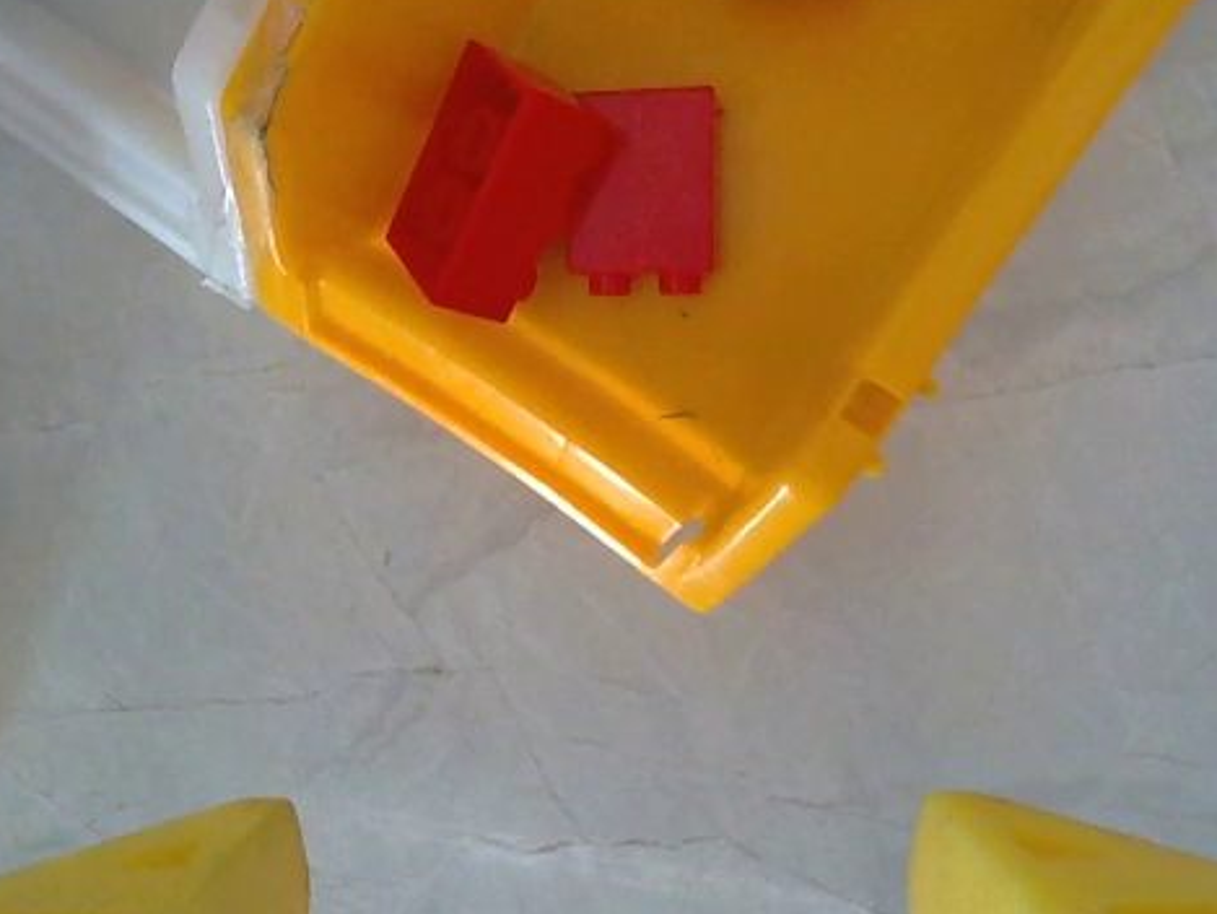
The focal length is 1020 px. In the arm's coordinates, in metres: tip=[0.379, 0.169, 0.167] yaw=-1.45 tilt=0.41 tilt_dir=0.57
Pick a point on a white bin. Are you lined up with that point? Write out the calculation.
White bin: at (29, 61)
Spot straight below the gripper: (702, 597)
Error right in the image: about -0.145 m
Error up in the image: about 0.112 m
Image right, in the arm's axes = (cos(yaw), sin(yaw)) = (cos(-1.45), sin(-1.45)) = (0.121, -0.993)
Image up, in the arm's axes = (-sin(yaw), cos(yaw)) = (0.993, 0.121)
Move = error right * image right + error up * image up = -0.145 * (0.121, -0.993) + 0.112 * (0.993, 0.121) = (0.094, 0.158) m
New position = tip + move = (0.379, 0.169) + (0.094, 0.158) = (0.473, 0.327) m
Distance to move = sqrt(0.094^2 + 0.158^2) = 0.184 m
Lined up (within 0.02 m)? 0.184 >= 0.02, so no
